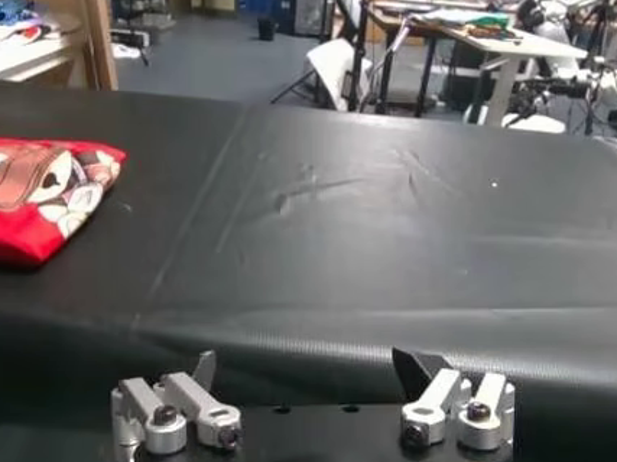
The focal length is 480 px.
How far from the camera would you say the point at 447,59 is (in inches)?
160.90

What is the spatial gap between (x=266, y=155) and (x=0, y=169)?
0.31m

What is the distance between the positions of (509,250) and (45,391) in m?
0.42

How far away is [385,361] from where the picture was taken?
1.082 feet

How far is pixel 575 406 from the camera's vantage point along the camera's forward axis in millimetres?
328

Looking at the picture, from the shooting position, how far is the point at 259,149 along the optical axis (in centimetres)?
64.3

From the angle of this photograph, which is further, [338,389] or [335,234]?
[335,234]

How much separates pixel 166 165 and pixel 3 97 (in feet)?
1.24

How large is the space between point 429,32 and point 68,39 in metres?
1.44

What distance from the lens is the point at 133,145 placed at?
62.1 cm

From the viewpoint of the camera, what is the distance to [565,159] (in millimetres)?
710

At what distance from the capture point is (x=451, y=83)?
3.91 metres

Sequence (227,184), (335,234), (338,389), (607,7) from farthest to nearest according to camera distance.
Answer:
(607,7) > (227,184) > (335,234) > (338,389)

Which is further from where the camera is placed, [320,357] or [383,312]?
[383,312]

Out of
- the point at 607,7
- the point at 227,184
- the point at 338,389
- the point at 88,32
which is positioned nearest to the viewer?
the point at 338,389

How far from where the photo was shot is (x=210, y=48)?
5048 millimetres

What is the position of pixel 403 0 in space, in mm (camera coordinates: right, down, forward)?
(591, -1435, 3048)

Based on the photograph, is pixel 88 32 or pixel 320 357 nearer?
pixel 320 357

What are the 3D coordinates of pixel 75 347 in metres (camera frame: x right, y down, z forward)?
(-0.159, 0.080, 0.314)

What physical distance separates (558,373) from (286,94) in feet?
11.87

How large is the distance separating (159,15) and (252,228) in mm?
6202

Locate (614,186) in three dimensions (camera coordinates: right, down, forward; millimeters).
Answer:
(395, -56, 634)

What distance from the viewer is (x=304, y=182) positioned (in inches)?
22.45
